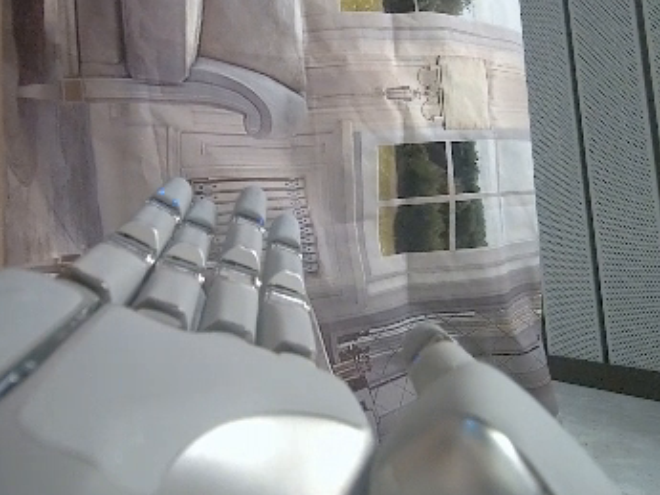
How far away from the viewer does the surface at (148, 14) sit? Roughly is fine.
About 503 millimetres
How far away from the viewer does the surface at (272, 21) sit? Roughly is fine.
About 613 millimetres
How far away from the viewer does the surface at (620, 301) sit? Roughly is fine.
About 1391 millimetres
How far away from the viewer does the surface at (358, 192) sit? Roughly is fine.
About 676 millimetres
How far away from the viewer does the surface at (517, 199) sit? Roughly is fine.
About 820 millimetres
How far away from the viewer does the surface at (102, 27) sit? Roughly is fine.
About 478 millimetres
